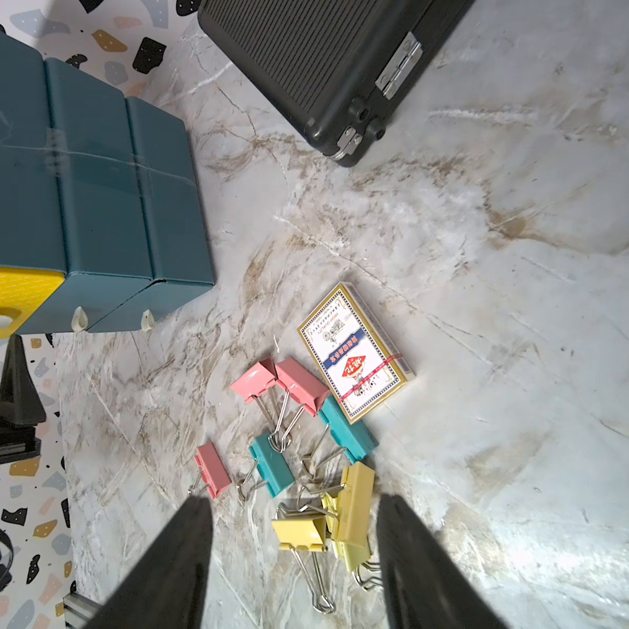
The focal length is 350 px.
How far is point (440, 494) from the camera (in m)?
0.251
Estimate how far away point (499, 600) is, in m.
0.228
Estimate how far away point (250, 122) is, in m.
0.373
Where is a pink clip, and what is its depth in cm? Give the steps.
Location: (308, 391)
Opposite edges: (277, 365), (322, 403)
Span in pixels = √((322 - 277)² + (403 - 365)²) = 59 px
Physical span ≈ 5.2 cm
Distance from the camera = focal length · physical span / span in pixels = 350 · 5.2 / 59 = 30.8 cm
